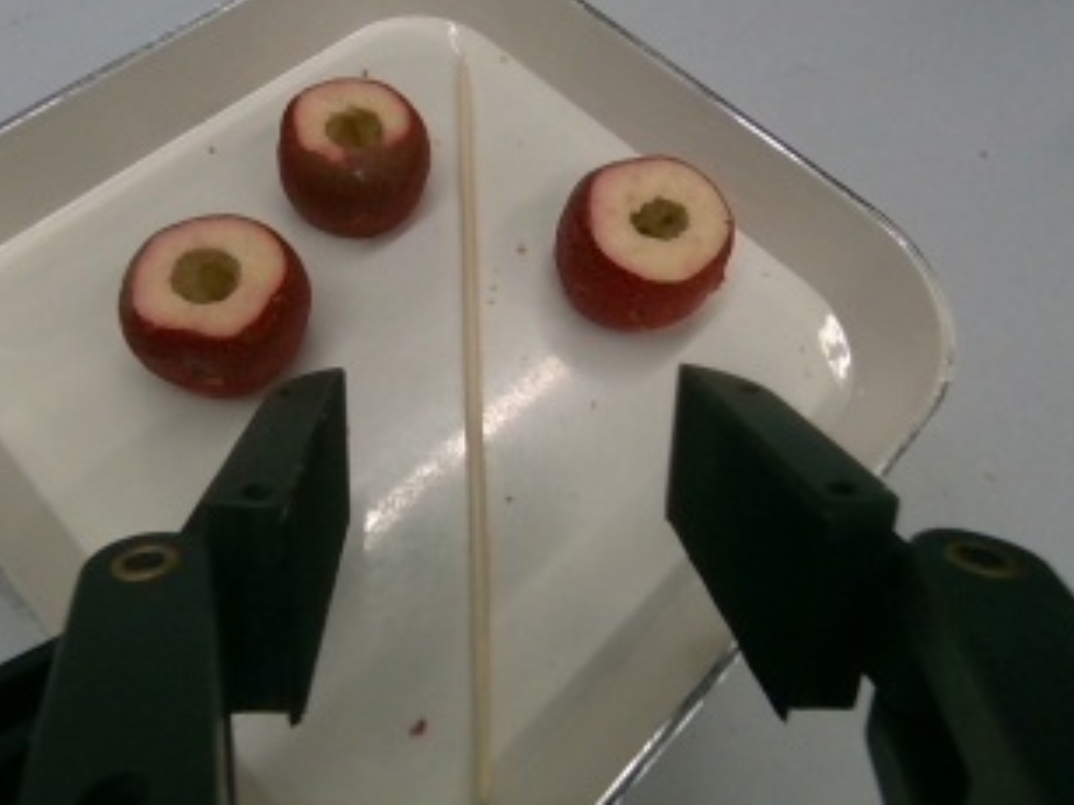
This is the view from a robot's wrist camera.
The breadth of the fruit located at (215, 288) is about 1.2 in.
